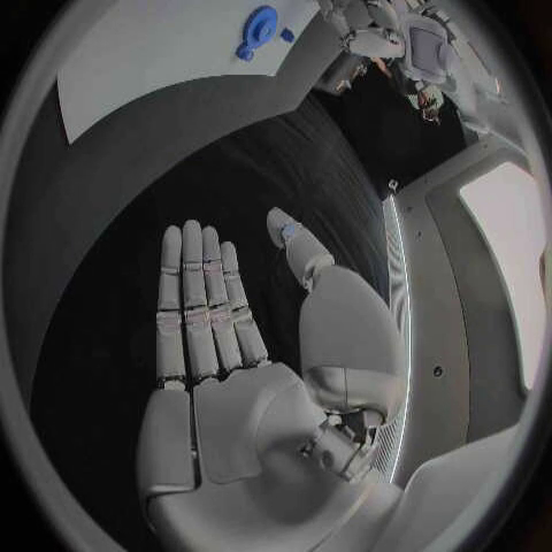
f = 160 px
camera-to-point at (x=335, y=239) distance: 47.1 inches.
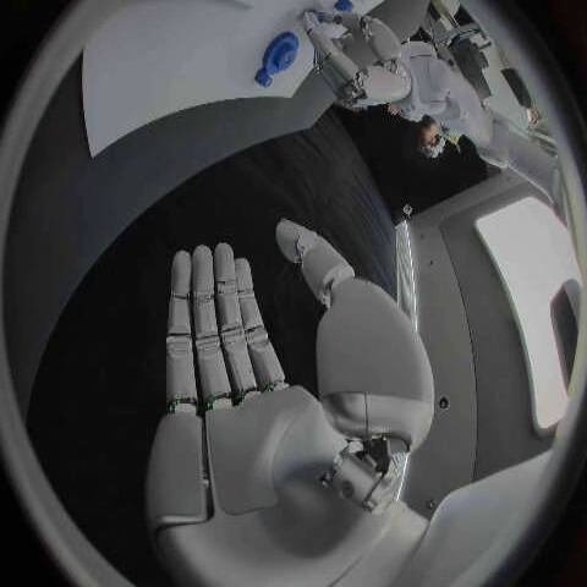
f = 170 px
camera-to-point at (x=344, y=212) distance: 60.1 inches.
